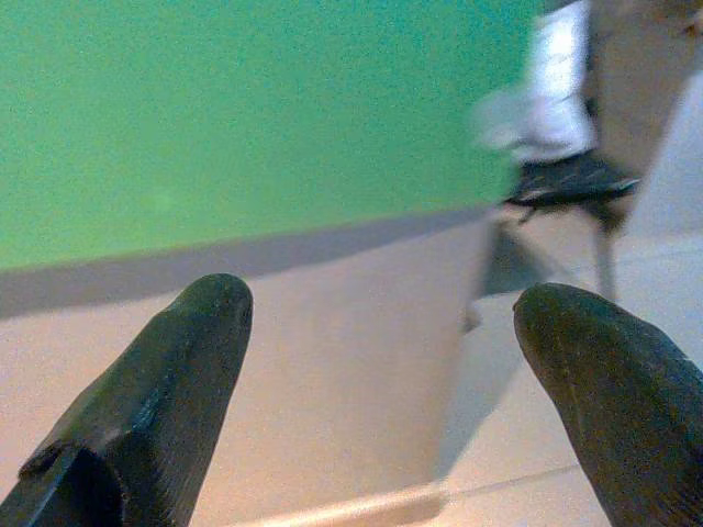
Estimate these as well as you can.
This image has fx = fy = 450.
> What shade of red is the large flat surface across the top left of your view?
Green
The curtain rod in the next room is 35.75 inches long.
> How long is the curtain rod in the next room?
35.75 inches
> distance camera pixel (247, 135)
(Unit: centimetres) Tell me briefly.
27.1 centimeters or so.
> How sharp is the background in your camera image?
The background is blurry and out of focus, with some grainy noise.
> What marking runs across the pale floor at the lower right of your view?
A thin, straight line like a tile joint runs across it.
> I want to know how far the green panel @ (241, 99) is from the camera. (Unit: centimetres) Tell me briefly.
25.8 centimeters from the camera.
